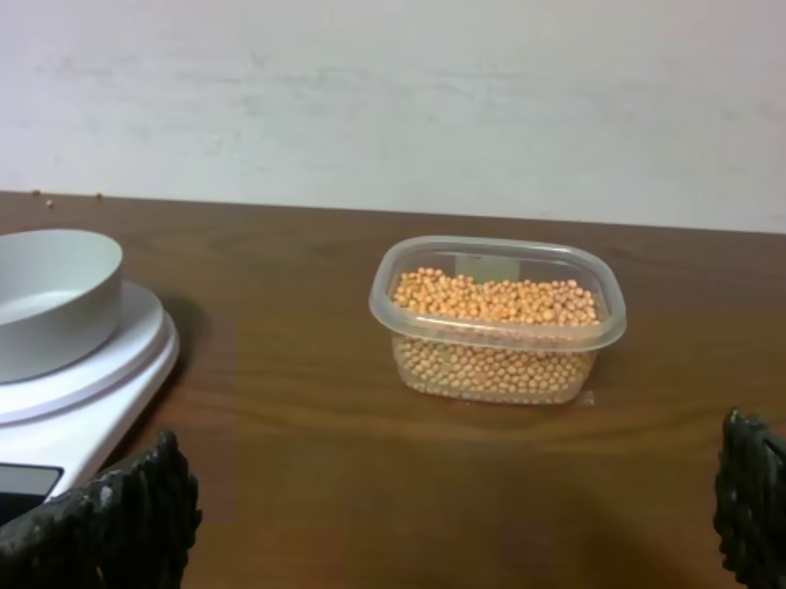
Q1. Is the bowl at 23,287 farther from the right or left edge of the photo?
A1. right

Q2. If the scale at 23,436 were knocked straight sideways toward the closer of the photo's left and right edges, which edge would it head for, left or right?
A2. left

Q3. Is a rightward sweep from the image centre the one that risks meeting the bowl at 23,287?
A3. no

